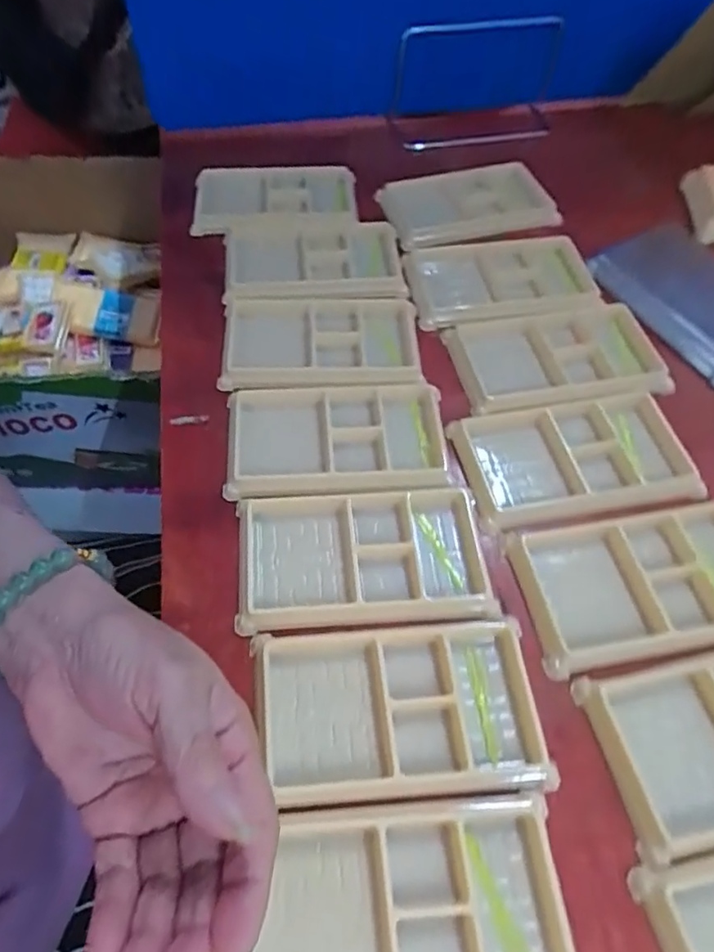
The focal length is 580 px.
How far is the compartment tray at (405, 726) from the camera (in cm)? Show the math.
Opposite edges: (258, 726), (536, 706)
Actual size ≈ 13.4 cm
Size in pixels = √((536 − 258)² + (726 − 706)²) = 279 px
Depth = focal length × actual size / size in pixels = 580 × 13.4 / 279 = 27.9 cm
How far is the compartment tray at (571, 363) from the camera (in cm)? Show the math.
Opposite edges: (453, 368), (653, 345)
Actual size ≈ 13.8 cm
Size in pixels = √((653 − 453)² + (368 − 345)²) = 201 px
Depth = focal length × actual size / size in pixels = 580 × 13.8 / 201 = 39.8 cm
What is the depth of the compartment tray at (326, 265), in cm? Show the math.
Opposite edges: (225, 262), (400, 257)
Actual size ≈ 13.5 cm
Size in pixels = √((400 − 225)² + (262 − 257)²) = 175 px
Depth = focal length × actual size / size in pixels = 580 × 13.5 / 175 = 44.7 cm
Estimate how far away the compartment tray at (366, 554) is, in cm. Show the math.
Opposite edges: (238, 571), (482, 552)
Actual size ≈ 13.4 cm
Size in pixels = √((482 − 238)² + (571 − 552)²) = 245 px
Depth = focal length × actual size / size in pixels = 580 × 13.4 / 245 = 31.7 cm
